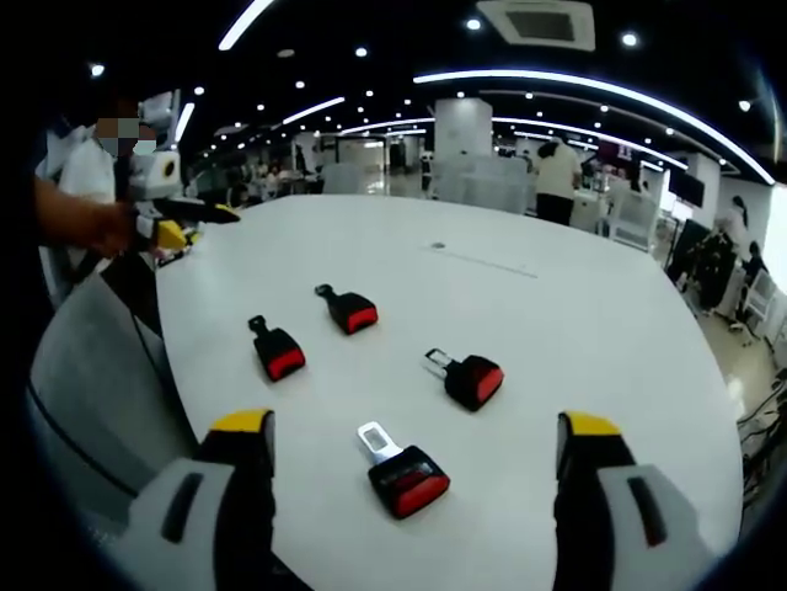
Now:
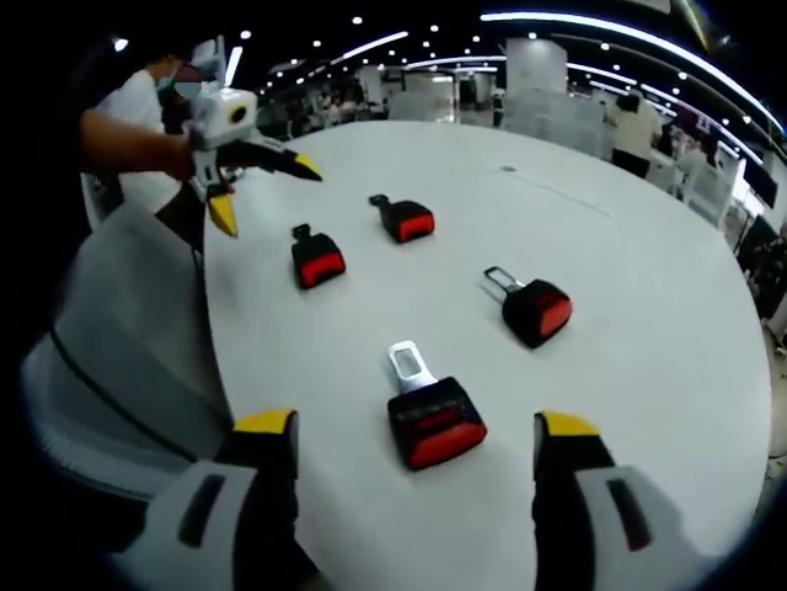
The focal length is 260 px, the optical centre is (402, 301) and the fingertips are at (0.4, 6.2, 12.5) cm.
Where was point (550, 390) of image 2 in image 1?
[493, 442]
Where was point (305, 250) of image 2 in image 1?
[268, 346]
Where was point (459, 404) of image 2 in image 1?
[424, 464]
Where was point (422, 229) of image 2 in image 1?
[367, 321]
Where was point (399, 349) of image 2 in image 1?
[366, 429]
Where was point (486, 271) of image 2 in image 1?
[427, 354]
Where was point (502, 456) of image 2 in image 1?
[462, 500]
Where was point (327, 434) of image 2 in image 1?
[323, 503]
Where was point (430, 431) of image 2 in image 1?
[406, 487]
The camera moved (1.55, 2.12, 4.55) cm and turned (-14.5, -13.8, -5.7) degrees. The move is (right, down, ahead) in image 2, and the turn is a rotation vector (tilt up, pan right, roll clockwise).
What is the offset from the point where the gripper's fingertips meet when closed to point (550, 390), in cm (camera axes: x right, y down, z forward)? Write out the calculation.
Same point in image 1: (493, 442)
Lens distortion: too large to triangulate
Depth ≈ 15.6 cm
Right of the camera ≈ 10.5 cm
Down from the camera ≈ 6.4 cm
From the fingertips = (right, down, depth) − fingertips = (10.5, 6.4, 15.6) − (0.4, 6.2, 12.5) = (10.1, 0.2, 3.1) cm
Between the fingers? no
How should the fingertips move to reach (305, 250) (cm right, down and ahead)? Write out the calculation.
Same point in image 1: (268, 346)
Lens distortion: too large to triangulate
Depth ≈ 25.8 cm
Right of the camera ≈ -10.3 cm
Down from the camera ≈ -5.3 cm
From the fingertips = (right, down, depth) − fingertips = (-10.3, -5.3, 25.8) − (0.4, 6.2, 12.5) = (-10.7, -11.5, 13.3) cm
Between the fingers? no
